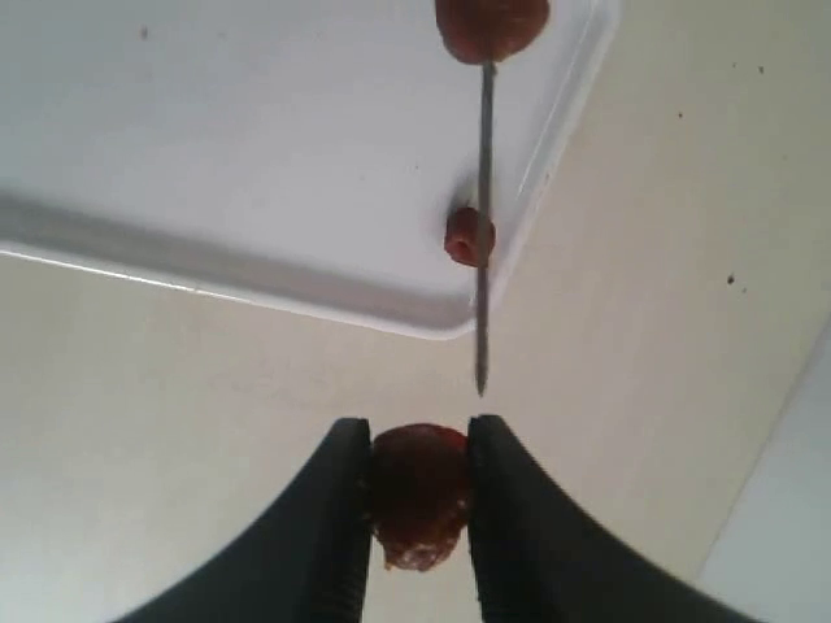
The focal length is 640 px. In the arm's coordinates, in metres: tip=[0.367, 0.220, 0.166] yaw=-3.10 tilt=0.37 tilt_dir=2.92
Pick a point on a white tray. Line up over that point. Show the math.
White tray: at (266, 152)
Spot straight below the gripper: (421, 465)
Gap right in the image: about 0.003 m
Gap up in the image: about 0.016 m
Image right, in the arm's axes = (cos(yaw), sin(yaw)) = (cos(-3.10), sin(-3.10)) = (-0.999, -0.042)
Image up, in the arm's axes = (-sin(yaw), cos(yaw)) = (0.042, -0.999)
Move = gap right * image right + gap up * image up = 0.003 * (-0.999, -0.042) + 0.016 * (0.042, -0.999) = (-0.002, -0.016) m
New position = tip + move = (0.367, 0.220) + (-0.002, -0.016) = (0.365, 0.204) m
Distance to move = sqrt((-0.002)^2 + (-0.016)^2) = 0.016 m
Lined up before the move (within 0.02 m)? 0.016 < 0.02, so yes
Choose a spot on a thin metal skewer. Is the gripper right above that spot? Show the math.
Thin metal skewer: at (483, 327)
Spot straight below the gripper: (421, 465)
Gap right in the image: about 0.109 m
Gap up in the image: about -0.086 m (measured parallel to the ground, though from here the point appears above the landing spot)
Image right, in the arm's axes = (cos(yaw), sin(yaw)) = (cos(-3.10), sin(-3.10)) = (-0.999, -0.042)
Image up, in the arm's axes = (-sin(yaw), cos(yaw)) = (0.042, -0.999)
Move = gap right * image right + gap up * image up = 0.109 * (-0.999, -0.042) + (-0.086) * (0.042, -0.999) = (-0.113, 0.081) m
New position = tip + move = (0.367, 0.220) + (-0.113, 0.081) = (0.254, 0.301) m
Distance to move = sqrt((-0.113)^2 + 0.081^2) = 0.139 m
Lined up (within 0.02 m)? 0.139 >= 0.02, so no
